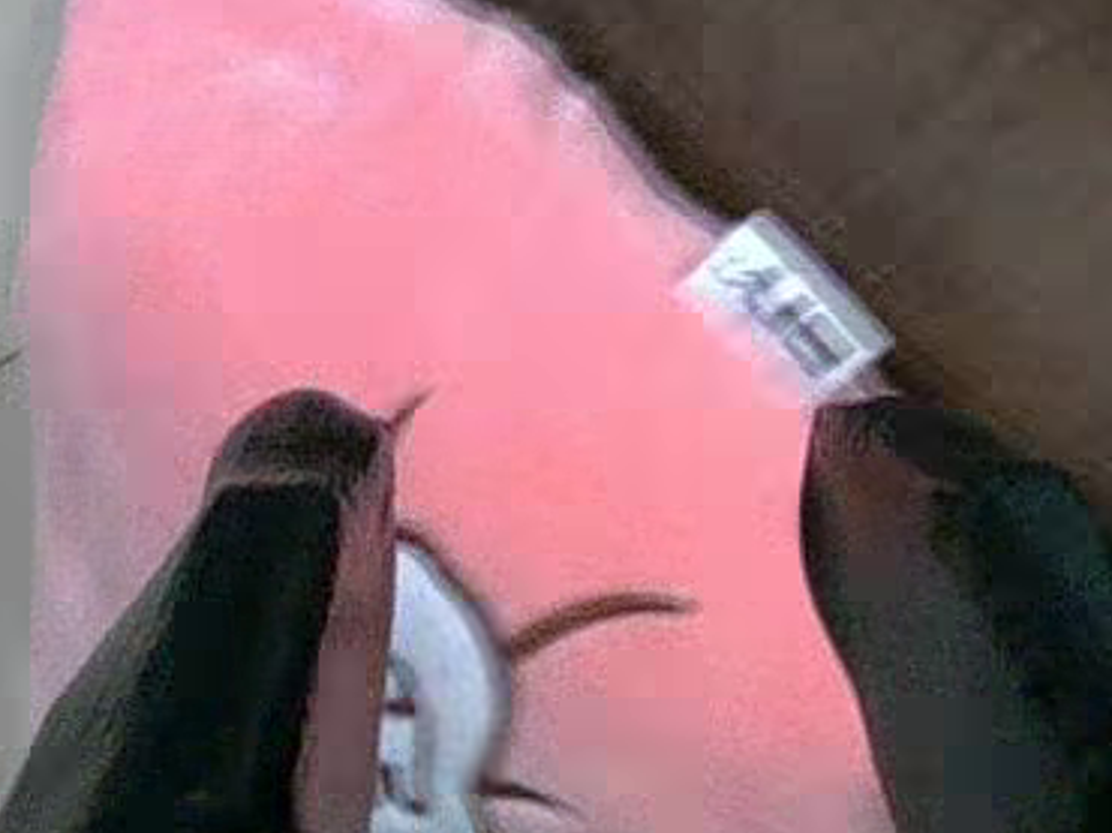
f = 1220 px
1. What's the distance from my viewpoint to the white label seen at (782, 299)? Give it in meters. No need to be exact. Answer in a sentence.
The z-distance from the camera to the white label seen at (782, 299) is 0.20 meters.
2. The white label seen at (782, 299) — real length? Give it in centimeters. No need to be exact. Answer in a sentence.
Along its longest axis, the white label seen at (782, 299) measures 3 centimeters.
